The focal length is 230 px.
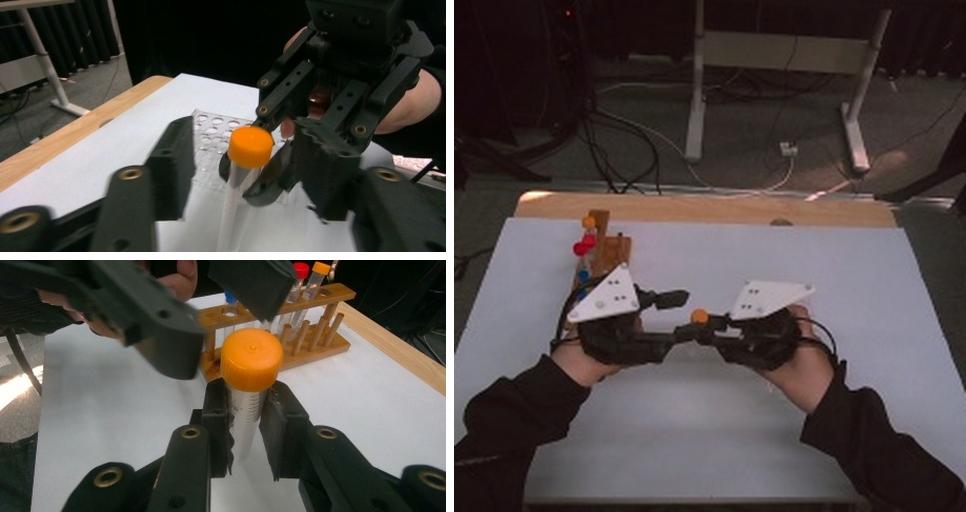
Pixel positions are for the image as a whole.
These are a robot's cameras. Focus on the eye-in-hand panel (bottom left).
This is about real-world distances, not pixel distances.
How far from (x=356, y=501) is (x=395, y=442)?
0.286m

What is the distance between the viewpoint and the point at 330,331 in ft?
1.098

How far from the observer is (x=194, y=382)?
1.043 ft

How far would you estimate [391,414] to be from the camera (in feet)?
0.956

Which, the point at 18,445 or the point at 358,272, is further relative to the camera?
the point at 358,272

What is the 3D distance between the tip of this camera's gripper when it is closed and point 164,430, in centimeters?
17.7

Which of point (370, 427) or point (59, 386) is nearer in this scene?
point (370, 427)

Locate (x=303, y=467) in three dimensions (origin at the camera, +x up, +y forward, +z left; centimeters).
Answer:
(-2.7, 7.6, -2.7)

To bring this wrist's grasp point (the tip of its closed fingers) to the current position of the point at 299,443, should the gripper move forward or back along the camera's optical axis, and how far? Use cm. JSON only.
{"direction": "back", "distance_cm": 3.6}

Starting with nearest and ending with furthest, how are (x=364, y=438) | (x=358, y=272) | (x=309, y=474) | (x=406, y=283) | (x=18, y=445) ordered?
(x=309, y=474)
(x=364, y=438)
(x=18, y=445)
(x=406, y=283)
(x=358, y=272)

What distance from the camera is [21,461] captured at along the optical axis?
0.286 m

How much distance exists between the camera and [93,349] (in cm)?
35.7

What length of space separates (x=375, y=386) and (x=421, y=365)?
140 mm

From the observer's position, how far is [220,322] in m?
0.268

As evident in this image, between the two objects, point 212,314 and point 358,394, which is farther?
point 358,394

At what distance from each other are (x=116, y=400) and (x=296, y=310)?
264 mm

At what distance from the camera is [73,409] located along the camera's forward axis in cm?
28.2

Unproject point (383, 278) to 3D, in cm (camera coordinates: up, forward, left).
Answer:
(56.4, 118.9, -84.3)

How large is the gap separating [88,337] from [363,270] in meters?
1.411

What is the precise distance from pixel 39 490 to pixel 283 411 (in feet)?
0.856

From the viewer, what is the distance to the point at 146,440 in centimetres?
25.7

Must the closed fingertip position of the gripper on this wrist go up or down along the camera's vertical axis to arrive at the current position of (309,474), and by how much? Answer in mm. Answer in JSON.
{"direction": "down", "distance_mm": 21}

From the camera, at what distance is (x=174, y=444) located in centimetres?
6.4

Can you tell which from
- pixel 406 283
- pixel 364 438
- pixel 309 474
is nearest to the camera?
pixel 309 474

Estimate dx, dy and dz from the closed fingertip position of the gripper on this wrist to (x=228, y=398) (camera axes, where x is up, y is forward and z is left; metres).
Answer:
(0.002, -0.034, 0.007)

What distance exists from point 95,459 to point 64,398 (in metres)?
0.106

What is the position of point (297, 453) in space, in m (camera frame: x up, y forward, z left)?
(-0.023, 0.078, -0.026)
